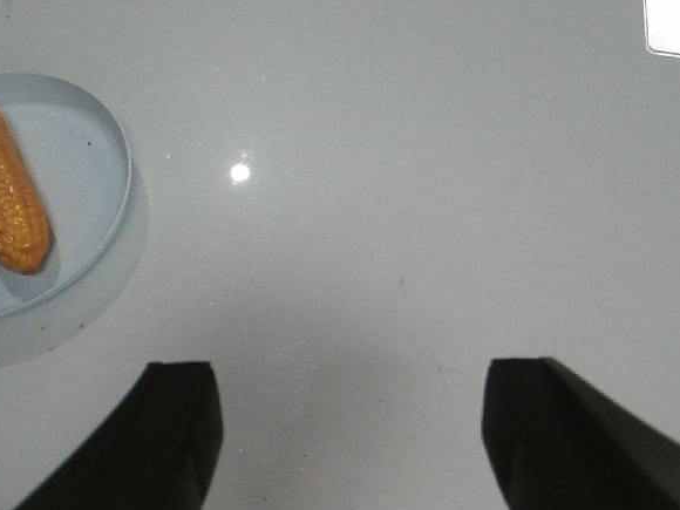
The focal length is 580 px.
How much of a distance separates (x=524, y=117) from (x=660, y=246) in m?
0.13

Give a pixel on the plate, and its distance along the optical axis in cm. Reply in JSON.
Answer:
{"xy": [106, 179], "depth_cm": 40.0}

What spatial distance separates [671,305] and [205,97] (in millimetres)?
348

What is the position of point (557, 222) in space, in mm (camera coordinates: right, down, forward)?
(147, -22, 392)

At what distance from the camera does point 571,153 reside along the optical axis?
414 mm

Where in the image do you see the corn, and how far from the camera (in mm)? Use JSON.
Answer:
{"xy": [5, 197], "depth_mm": 354}

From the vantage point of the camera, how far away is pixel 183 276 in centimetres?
37.3

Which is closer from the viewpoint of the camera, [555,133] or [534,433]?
[534,433]

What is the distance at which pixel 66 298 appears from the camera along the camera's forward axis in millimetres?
366

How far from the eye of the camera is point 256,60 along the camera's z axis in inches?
17.51

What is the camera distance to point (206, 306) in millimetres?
365

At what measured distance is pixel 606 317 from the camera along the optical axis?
1.199 feet

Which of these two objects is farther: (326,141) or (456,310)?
(326,141)

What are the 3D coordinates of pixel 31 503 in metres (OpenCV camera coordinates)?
(-0.040, 0.032, 0.075)

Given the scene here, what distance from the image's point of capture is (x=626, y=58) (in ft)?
1.47

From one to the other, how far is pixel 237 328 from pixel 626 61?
14.00 inches

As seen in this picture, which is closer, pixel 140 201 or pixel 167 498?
pixel 167 498

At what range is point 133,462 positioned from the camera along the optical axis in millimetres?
84

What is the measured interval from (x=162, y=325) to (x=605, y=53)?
1.263 feet
